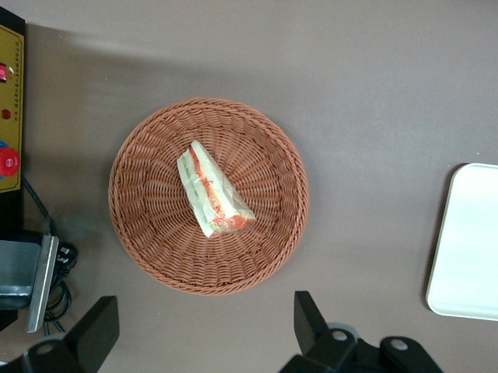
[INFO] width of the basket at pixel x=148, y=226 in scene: 29 cm
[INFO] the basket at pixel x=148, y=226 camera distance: 49 cm
